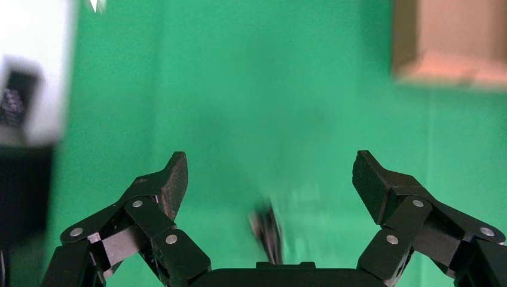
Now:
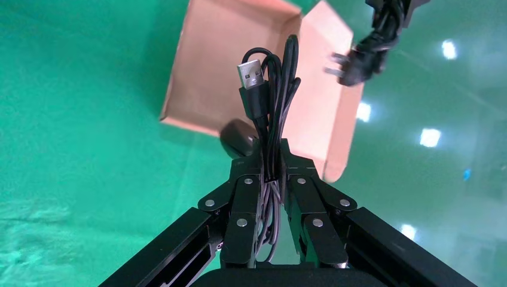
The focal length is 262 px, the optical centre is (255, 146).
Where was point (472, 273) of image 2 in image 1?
out of view
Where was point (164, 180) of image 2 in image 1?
[400, 146]
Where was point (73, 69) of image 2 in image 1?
[289, 39]
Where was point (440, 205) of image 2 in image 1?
out of view
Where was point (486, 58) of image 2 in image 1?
out of view
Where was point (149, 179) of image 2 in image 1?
[384, 147]
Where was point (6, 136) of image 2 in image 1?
[248, 121]
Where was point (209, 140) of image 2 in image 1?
[437, 88]
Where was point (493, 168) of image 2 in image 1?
out of view
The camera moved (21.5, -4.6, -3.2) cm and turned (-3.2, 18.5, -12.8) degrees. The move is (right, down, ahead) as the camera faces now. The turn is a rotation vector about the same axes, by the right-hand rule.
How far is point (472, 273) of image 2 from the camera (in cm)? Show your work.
Same point in image 1: out of view, so can't triangulate
Depth by eye ~ 88.8 cm
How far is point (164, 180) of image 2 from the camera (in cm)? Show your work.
Same point in image 1: (400, 146)
Lens distortion: small
With the camera's turn undone = (400, 146) rotated by (3.2, -18.5, 12.8) degrees = (302, 152)
Shift in x = 302 - 164 = 138 px
Pixels from centre = 302 - 255 = 47 px
Depth = (focal length * move right - pixels from centre * move ahead) / shift = (262 * 21.5 - 47 * (-3.2)) / 138 = (5633 - (-150.4)) / 138 = 5783.4 / 138 = 41.9 cm
